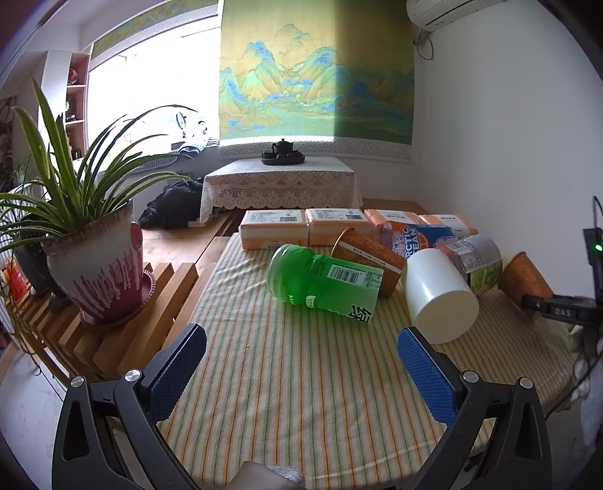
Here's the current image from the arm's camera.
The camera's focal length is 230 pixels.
**Roughly how far is the white cup at x=439, y=298 from the green bottle at x=324, y=281 in the actual scene in cm?**
11.3

**Find the distance between the white cup at x=439, y=298 and the camera. In cm, please.**
18.1

**What is the Euclidean distance between the striped cloth at x=302, y=396 and the point at x=206, y=406 in cm?**
8.2

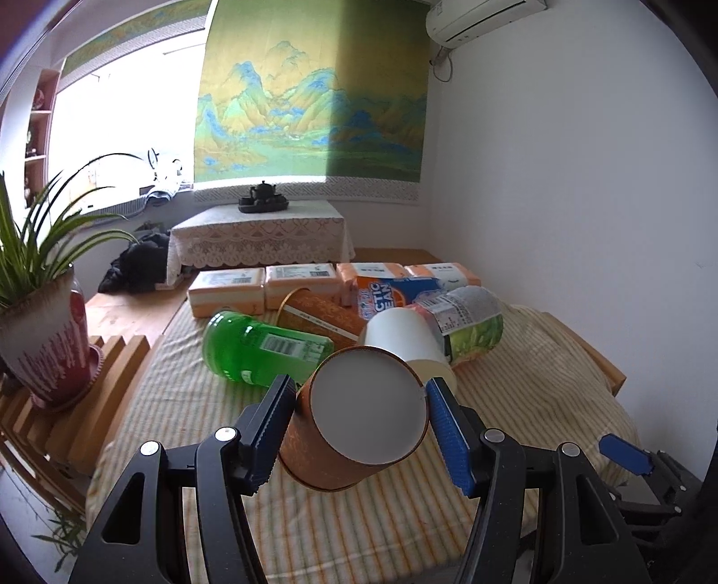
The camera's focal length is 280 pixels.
**Roughly how far is the striped tablecloth at x=516, y=404 from the orange-brown paper cup at x=355, y=427 in the actual scene in cm?**
23.4

**Find the distance between the white paper cup at x=409, y=342 and the camera. In cm, please.**
21.8

**What is the Euclidean distance between the white paper cup at x=409, y=342 and the labelled bottle at x=471, y=324 in cm?**
8.5

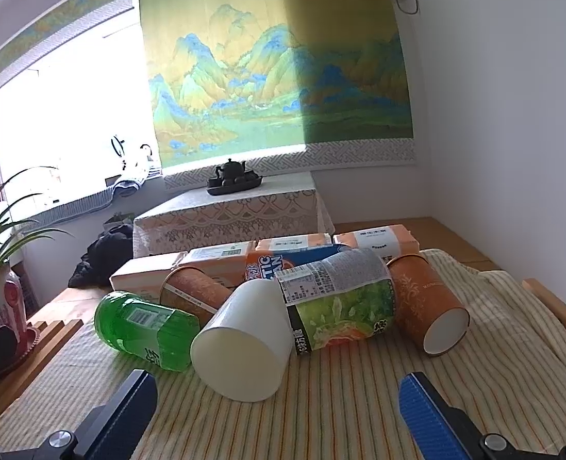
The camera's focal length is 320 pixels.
**Roughly how far is the striped tablecloth at x=327, y=448 from the point at x=347, y=61 in the actual scene in cm?**
182.3

**Find the distance between the striped tablecloth at x=327, y=448 and the camera. In cm, please.**
17.6

**What is the Euclidean distance between the white cup at x=244, y=342 and the green bottle at x=144, y=324 in cm?**
11.5

